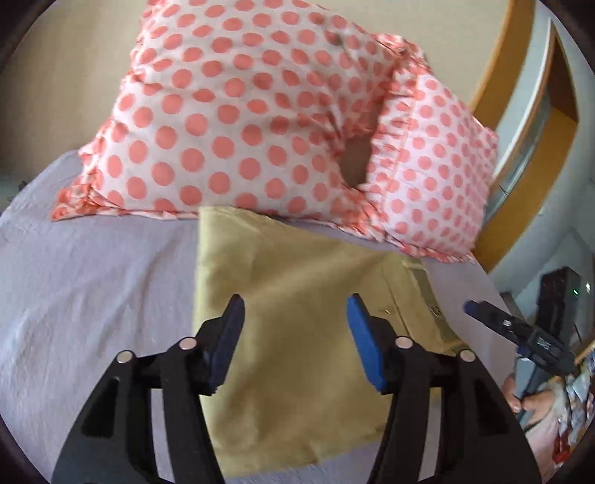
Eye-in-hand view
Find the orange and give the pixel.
No orange in this image.

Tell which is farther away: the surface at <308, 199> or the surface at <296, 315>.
surface at <308, 199>

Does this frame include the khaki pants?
Yes.

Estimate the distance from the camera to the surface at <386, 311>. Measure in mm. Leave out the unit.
247

